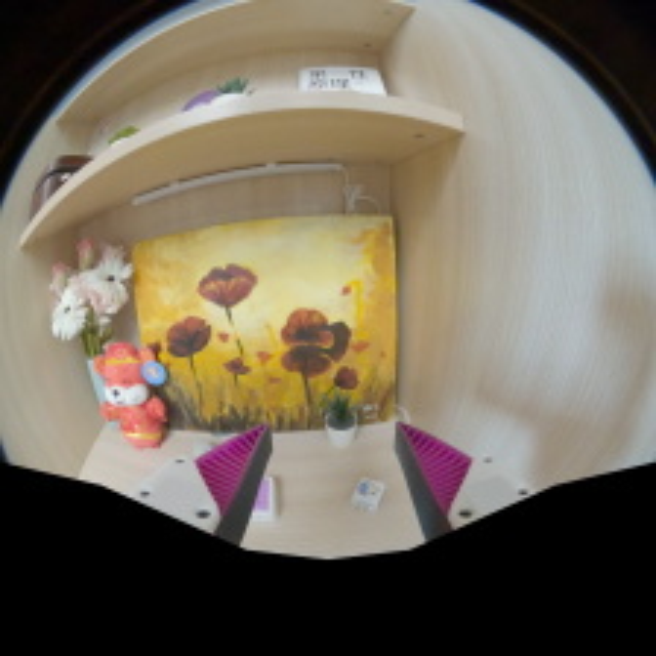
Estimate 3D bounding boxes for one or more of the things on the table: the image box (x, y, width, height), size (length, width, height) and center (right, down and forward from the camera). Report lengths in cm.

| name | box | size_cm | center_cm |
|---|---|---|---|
| small white card | [351, 477, 36, 35] | [4.7, 4.4, 2.7] | [6.3, 25.9, 33.2] |

